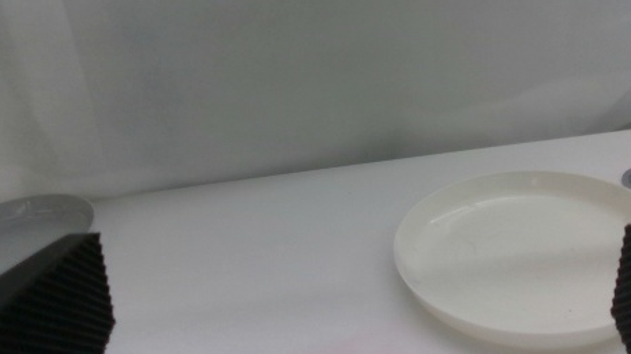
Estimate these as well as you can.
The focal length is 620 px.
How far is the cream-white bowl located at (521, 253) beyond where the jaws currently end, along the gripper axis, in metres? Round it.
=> 0.27 metres
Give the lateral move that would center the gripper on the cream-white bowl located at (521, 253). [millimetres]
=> 117 millimetres right
